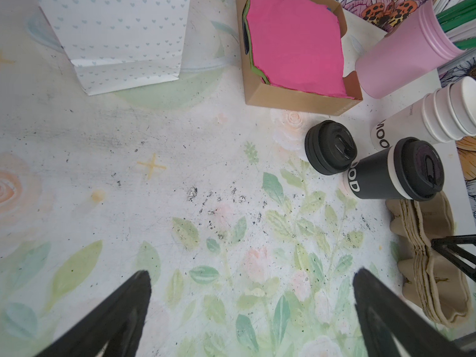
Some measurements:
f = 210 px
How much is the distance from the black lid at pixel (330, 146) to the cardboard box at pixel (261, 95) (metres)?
about 0.136 metres
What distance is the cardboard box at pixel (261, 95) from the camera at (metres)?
about 0.316 metres
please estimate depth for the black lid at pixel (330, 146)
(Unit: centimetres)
about 34.3 centimetres
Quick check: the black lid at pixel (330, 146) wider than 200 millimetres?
no
